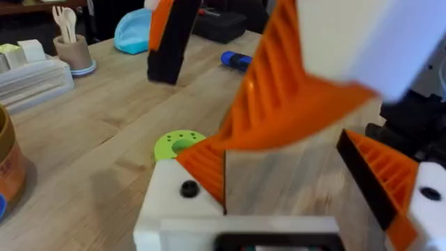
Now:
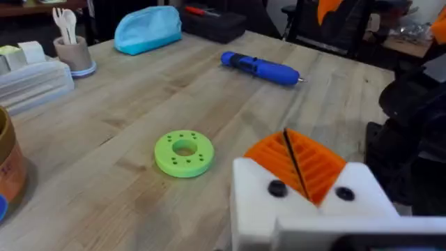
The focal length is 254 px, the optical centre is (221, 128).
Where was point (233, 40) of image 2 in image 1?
[232, 40]
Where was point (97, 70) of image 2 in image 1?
[97, 69]
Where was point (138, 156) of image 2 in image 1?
[137, 156]
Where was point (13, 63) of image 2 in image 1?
[13, 61]
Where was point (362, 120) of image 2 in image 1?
[361, 122]
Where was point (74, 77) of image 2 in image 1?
[73, 76]
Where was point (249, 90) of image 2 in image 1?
hidden
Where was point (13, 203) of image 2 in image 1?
[12, 202]
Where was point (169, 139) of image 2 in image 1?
[169, 139]
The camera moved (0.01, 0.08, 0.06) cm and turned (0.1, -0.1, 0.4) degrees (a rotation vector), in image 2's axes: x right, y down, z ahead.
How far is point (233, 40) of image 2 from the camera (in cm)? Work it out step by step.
Match in image 1: (232, 40)
Lens distortion: small
Corrected for the turn = (232, 40) rotated by (-0.1, 0.1, -0.4) degrees = (232, 40)
Shift in x = 232 − 233 = -1 px, too small to triangulate
Estimated depth ≈ 85.2 cm
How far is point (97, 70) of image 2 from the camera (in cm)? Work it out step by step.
Match in image 1: (97, 69)
Lens distortion: small
Corrected for the turn = (97, 69) rotated by (-0.1, 0.1, -0.4) degrees = (97, 70)
Shift in x = 97 − 97 = 0 px, too small to triangulate
Estimated depth ≈ 57.9 cm
